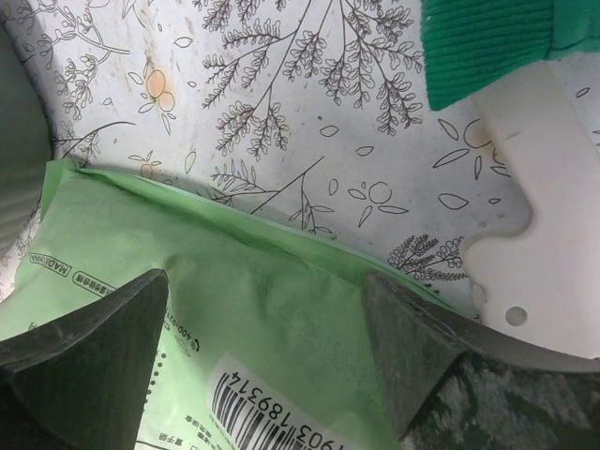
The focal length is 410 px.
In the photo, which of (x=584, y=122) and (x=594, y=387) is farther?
(x=584, y=122)

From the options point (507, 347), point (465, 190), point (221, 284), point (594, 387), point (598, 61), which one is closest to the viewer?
point (594, 387)

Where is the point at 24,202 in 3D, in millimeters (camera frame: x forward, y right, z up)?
(222, -160, 13)

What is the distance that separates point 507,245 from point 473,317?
2.9cm

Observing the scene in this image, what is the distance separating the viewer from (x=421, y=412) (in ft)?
0.32

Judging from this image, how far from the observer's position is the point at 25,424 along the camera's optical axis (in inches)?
2.36

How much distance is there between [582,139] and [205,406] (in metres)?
0.15

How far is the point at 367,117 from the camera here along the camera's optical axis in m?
0.14

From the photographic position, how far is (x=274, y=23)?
0.15 metres

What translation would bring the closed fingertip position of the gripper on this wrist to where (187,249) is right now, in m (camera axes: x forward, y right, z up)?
(0.013, -0.032, 0.010)

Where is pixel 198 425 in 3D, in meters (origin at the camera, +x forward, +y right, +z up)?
(0.151, -0.039, -0.077)

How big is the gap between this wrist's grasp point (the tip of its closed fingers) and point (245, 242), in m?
0.03

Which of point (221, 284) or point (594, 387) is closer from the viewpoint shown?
point (594, 387)

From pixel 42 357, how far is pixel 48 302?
0.11 m

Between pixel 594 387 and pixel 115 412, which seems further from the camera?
pixel 115 412

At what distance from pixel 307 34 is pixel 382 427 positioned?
13.6 cm

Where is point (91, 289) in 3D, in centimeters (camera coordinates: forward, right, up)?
(16.2, -8.7, -2.7)

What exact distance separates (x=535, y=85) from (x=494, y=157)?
0.02m

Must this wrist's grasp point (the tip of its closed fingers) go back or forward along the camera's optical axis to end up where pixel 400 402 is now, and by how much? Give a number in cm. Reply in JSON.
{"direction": "back", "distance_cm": 3.8}

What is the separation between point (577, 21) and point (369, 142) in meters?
0.07

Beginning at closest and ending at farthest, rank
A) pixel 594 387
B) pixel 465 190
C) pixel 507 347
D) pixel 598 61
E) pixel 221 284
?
1. pixel 594 387
2. pixel 507 347
3. pixel 598 61
4. pixel 465 190
5. pixel 221 284

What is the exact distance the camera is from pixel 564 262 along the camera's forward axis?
0.12 meters

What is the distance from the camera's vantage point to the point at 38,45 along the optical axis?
0.685 feet

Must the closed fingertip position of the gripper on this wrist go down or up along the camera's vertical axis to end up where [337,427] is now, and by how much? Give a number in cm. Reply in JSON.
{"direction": "down", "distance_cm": 4.7}

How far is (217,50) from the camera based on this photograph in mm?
161

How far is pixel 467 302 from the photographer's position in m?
0.14

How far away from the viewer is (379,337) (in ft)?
0.43
